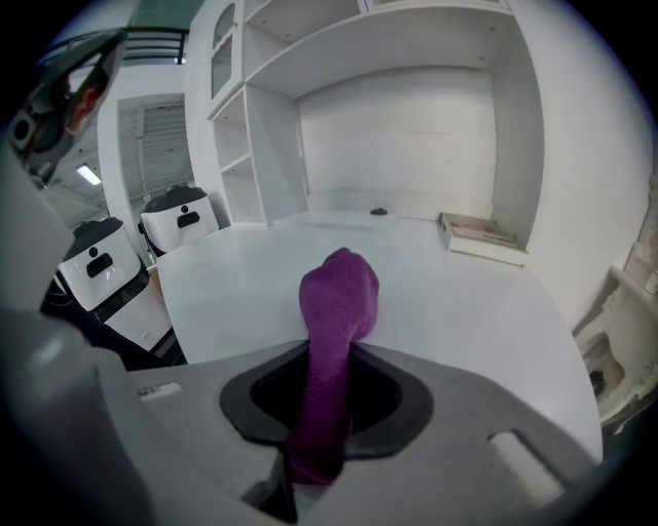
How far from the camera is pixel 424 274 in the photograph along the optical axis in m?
0.198

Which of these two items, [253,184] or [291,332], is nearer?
[291,332]

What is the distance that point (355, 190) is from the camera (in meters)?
0.537

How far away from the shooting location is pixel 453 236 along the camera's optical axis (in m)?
0.233

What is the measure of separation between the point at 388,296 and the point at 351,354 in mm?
100

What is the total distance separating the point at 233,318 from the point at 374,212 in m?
0.462

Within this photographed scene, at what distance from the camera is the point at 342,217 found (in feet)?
1.534

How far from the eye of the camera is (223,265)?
0.911ft

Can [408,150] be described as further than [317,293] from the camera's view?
Yes

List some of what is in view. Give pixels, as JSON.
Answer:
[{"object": "flat tray", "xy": [482, 237]}]

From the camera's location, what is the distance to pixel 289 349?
0.284ft

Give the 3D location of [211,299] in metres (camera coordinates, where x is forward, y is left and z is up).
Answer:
(0.186, 0.172, -0.049)

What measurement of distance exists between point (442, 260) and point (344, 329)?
222 millimetres

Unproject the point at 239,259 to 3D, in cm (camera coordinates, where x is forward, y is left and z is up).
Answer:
(29.5, 19.4, 1.2)

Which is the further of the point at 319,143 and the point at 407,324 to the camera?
the point at 319,143

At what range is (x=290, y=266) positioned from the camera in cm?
24.9

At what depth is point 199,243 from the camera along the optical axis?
0.453 meters

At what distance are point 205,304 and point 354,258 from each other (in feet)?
0.687
